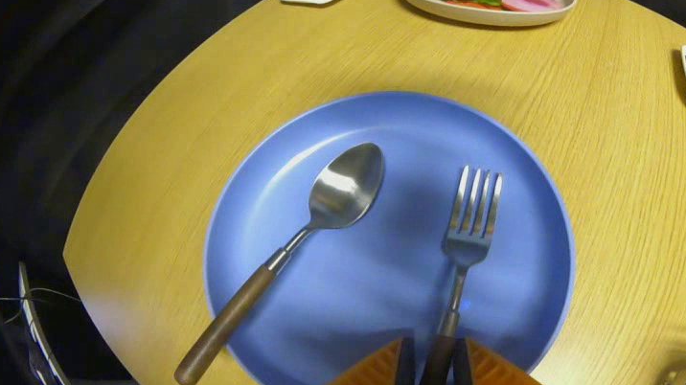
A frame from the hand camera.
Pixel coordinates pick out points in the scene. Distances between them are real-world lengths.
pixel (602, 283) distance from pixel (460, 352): 95mm.
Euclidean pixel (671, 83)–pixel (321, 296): 374mm.
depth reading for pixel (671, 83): 160mm.
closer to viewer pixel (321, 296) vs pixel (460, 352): Pixel (460, 352).
